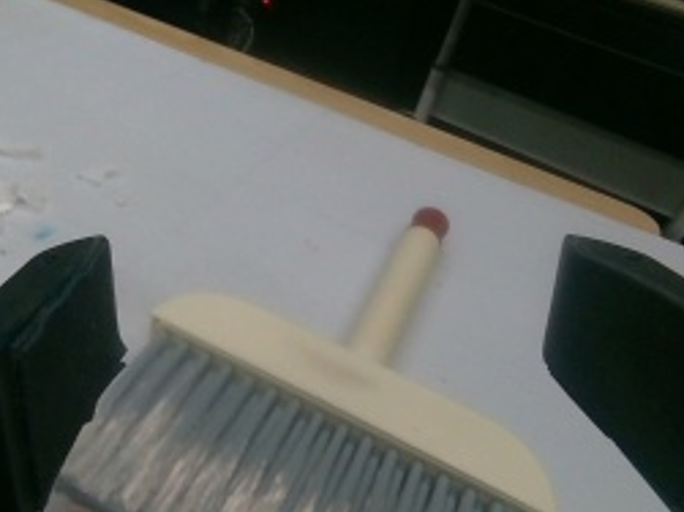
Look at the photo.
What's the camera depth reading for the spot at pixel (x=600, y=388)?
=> ~0.089 m.
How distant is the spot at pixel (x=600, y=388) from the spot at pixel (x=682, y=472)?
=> ~0.015 m.
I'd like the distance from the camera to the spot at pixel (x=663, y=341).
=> ~0.079 m.
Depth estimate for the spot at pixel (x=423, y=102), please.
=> ~1.786 m.
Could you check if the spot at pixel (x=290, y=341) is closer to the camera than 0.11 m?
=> No.
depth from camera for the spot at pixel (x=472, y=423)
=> ~0.240 m.
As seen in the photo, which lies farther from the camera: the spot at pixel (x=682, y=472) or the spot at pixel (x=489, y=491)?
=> The spot at pixel (x=489, y=491).
